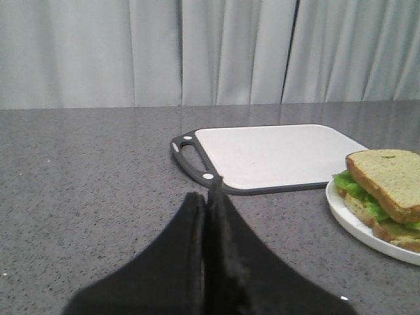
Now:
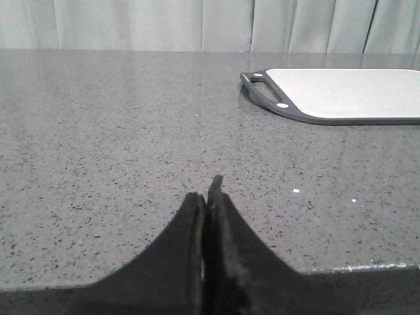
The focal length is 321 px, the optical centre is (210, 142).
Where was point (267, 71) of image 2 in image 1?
[196, 133]
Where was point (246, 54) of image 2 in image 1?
[178, 109]
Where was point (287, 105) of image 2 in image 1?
[212, 176]
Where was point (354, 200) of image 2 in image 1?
hidden
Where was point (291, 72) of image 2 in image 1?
[217, 132]
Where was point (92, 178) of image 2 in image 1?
[26, 286]
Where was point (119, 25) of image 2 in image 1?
[49, 84]
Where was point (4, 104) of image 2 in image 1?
out of view
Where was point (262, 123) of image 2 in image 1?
hidden
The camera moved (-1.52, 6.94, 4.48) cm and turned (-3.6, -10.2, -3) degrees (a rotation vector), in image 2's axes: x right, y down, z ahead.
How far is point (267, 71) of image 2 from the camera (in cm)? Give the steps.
Match in image 1: (196, 133)
Lens distortion: small
Corrected for the turn = (196, 133) rotated by (3.6, 10.2, 3) degrees = (254, 113)
Parallax in y = 113 - 71 = 42 px
Pixels from centre = 113 - 142 = -29 px
Depth = (focal length × move down - pixels from centre × move ahead) / parallax = (321 × 6.94 - (-29) × 4.48) / 42 = (2227.74 - (-129.92)) / 42 = 2357.66 / 42 = 56.1 cm
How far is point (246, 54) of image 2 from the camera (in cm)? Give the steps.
Match in image 1: (178, 109)
Lens distortion: small
Corrected for the turn = (178, 109) rotated by (3.6, 10.2, 3) degrees = (238, 88)
Parallax in y = 88 - 54 = 34 px
Pixels from centre = 88 - 142 = -54 px
Depth = (focal length × move down - pixels from centre × move ahead) / parallax = (321 × 6.94 - (-54) × 4.48) / 34 = (2227.74 - (-241.92)) / 34 = 2469.66 / 34 = 72.6 cm
